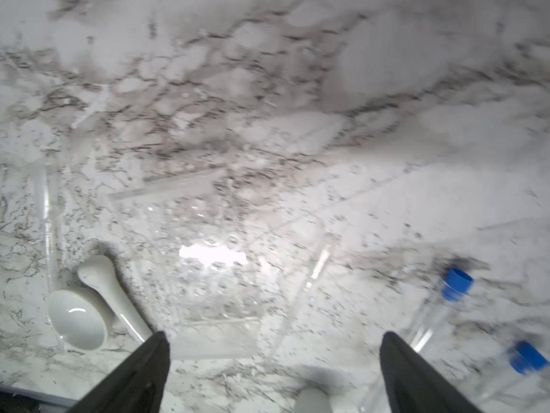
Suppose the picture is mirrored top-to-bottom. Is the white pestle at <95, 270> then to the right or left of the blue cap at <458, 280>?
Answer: left
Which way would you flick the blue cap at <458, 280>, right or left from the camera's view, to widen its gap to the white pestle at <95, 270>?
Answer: right
